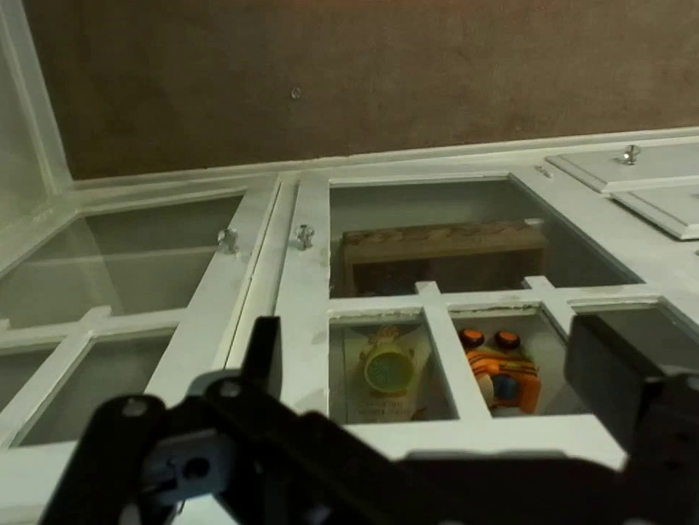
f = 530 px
Q: Which of these two is further from the camera: the surface at x=68, y=39, the surface at x=4, y=331?
A: The surface at x=68, y=39 is the more distant one.
Q: Which of these two is further from the camera: the surface at x=469, y=105, the surface at x=70, y=300?
A: The surface at x=469, y=105 is the more distant one.
Q: At what distance from the camera does the surface at x=78, y=87 appear?
A: Depth: 112.6 centimetres.
Q: What's the straight distance from the surface at x=4, y=331 over to the surface at x=352, y=98?
A: ~79.6 centimetres
Q: Between the surface at x=68, y=39 and the surface at x=563, y=148, how far is it?
A: Best guess: 105.6 centimetres.
